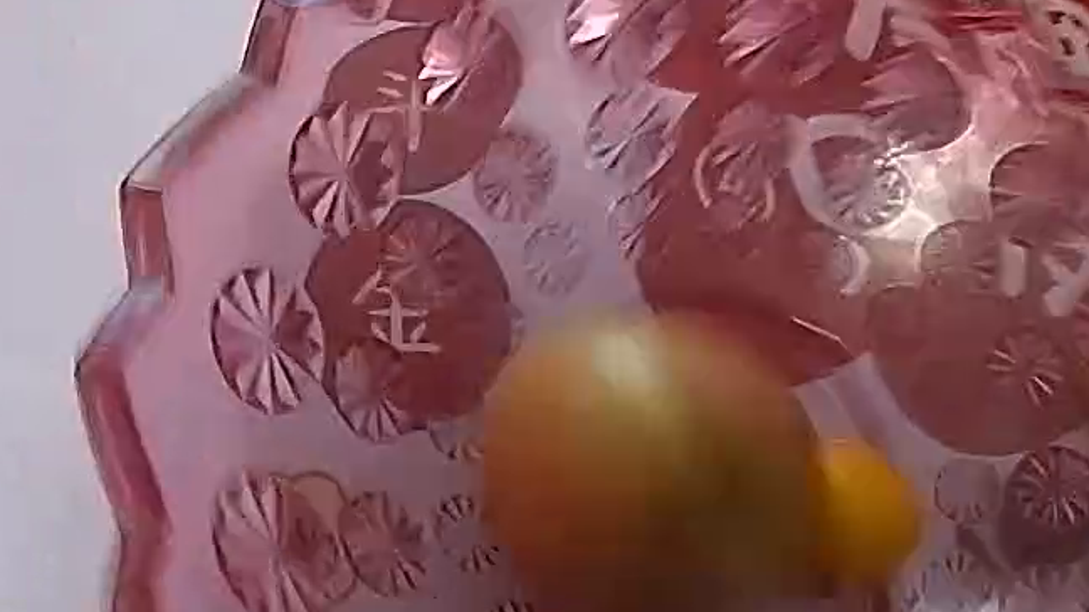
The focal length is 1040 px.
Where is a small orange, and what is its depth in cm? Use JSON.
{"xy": [873, 517], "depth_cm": 24.1}
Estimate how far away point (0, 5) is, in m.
0.244
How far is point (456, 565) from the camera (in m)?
0.224
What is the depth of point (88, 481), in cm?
21.4
